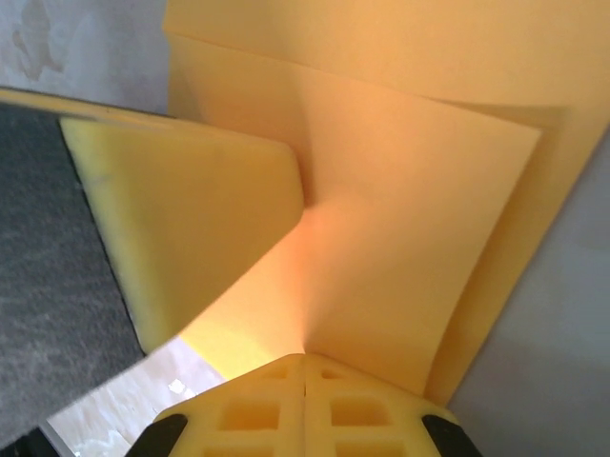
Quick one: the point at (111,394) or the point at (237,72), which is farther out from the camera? the point at (111,394)
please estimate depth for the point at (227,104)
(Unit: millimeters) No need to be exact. about 85 millimetres
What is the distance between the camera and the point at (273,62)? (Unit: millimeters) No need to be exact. about 74 millimetres
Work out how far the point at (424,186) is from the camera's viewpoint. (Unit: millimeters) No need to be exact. about 63 millimetres
